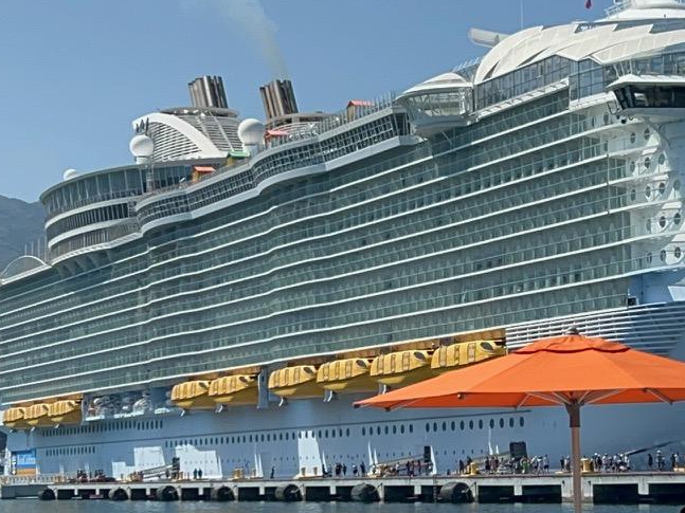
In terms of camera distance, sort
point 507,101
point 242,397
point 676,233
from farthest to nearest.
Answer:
point 242,397 > point 507,101 > point 676,233

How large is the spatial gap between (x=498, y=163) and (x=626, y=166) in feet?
21.9

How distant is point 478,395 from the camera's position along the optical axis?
858 centimetres

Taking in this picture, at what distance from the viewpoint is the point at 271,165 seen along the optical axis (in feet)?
205

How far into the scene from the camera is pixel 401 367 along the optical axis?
166 ft

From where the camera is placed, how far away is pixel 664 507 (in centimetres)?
3941

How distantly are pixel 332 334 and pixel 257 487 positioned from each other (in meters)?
5.94

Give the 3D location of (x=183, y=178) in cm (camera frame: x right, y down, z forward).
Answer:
(-698, -347, 7647)

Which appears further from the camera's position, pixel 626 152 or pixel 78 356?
pixel 78 356

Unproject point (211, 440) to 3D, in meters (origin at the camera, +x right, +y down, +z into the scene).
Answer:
(-5.06, 7.19, 66.54)

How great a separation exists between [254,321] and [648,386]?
54492 mm

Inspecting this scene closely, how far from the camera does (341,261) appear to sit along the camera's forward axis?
5734 centimetres

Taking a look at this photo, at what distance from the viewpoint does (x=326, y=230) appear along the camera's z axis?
2310 inches

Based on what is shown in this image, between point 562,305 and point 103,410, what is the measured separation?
118 feet

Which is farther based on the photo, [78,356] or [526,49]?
[78,356]

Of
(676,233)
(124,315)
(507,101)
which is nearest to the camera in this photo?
(676,233)

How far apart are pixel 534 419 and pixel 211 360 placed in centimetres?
2227

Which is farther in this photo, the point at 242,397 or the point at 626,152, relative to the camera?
the point at 242,397

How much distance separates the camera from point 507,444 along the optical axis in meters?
47.0

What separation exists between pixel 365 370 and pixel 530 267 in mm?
8623

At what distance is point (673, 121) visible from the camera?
41.4 metres

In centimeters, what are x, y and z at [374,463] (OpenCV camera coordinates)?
(101, 660, 5360)

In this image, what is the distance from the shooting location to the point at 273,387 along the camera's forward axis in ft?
194
